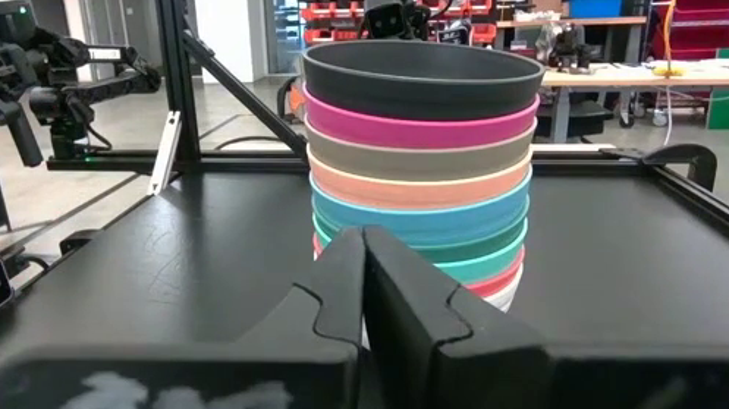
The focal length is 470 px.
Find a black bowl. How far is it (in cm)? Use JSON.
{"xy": [404, 79], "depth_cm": 24.8}
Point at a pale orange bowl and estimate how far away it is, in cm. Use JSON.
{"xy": [358, 189], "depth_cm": 28.4}
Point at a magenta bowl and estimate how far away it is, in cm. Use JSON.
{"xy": [355, 126], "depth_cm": 27.1}
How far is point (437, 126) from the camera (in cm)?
25.8
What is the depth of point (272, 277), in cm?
49.1
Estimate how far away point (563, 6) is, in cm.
417.2
